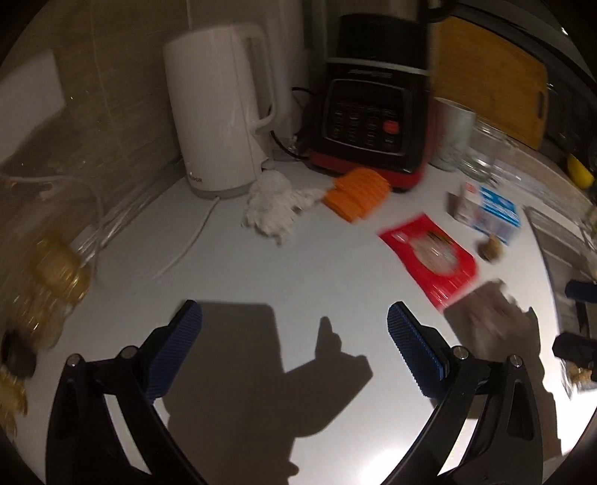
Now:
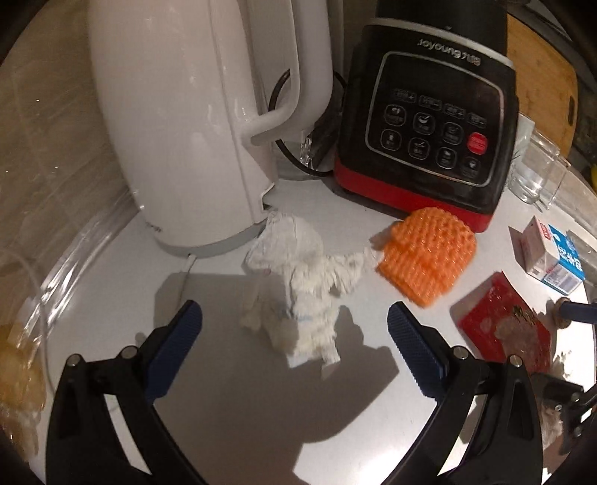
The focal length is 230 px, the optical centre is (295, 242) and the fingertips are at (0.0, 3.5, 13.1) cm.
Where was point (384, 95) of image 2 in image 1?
[332, 105]
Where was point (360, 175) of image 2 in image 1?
[321, 155]
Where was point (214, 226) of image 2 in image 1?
[232, 179]
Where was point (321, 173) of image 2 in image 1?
[303, 157]
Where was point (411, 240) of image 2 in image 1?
[344, 184]
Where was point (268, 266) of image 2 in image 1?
[258, 195]
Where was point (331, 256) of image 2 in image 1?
[294, 190]
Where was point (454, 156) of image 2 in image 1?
[375, 137]
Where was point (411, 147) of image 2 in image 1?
[348, 134]
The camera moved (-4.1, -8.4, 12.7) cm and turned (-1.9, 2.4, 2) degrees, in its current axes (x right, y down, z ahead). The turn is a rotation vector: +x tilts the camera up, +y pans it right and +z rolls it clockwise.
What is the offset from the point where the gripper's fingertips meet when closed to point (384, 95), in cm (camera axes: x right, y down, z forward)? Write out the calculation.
In image 1: (332, 105)
Lens distortion: too large to triangulate
Depth by eye ≈ 15.2 cm
Right of the camera ≈ 7.5 cm
Down from the camera ≈ -12.2 cm
From the fingertips = (right, down, depth) - fingertips = (7.5, -12.2, 15.2) - (0.0, 3.5, 13.1) = (7.5, -15.7, 2.1) cm
If I closed now, would that point be between the fingertips? no
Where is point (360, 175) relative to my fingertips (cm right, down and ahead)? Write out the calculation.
In image 1: (321, 155)
Lens distortion: small
With the camera's turn undone = (321, 155) rotated by (1.9, -2.4, -2) degrees = (308, 146)
Shift in x = 308 - 360 = -52 px
Pixels from centre = 308 - 295 = 13 px
Depth = (focal length × move right - pixels from centre × move ahead) / shift = (230 × (-4.1) - 13 × 12.7) / (-52) = (-943 - 165.1) / (-52) = -1108.1 / (-52) = 21.3 cm
Right of the camera ≈ 6.4 cm
Down from the camera ≈ -6.5 cm
From the fingertips = (right, down, depth) - fingertips = (6.4, -6.5, 21.3) - (0.0, 3.5, 13.1) = (6.4, -10.0, 8.2) cm
If I closed now, would that point be between the fingertips? no
